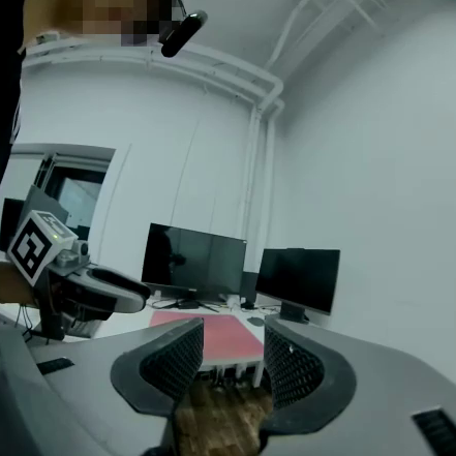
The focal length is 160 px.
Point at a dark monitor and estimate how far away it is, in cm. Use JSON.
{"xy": [182, 259], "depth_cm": 90.9}
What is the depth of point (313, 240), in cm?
105.9
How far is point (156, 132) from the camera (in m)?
1.102
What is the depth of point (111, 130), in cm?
95.4
